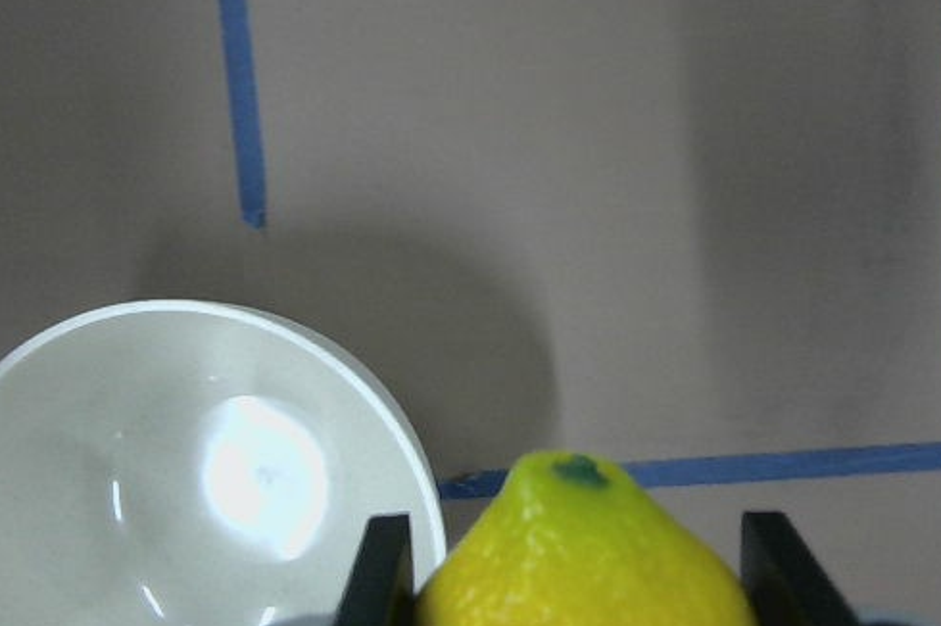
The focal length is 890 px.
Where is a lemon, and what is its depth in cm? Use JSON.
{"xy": [575, 594], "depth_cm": 12.3}
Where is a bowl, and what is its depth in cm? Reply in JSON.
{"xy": [162, 479], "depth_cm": 31.8}
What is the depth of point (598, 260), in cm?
30.7
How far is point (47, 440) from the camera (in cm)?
28.5
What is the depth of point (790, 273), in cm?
30.3
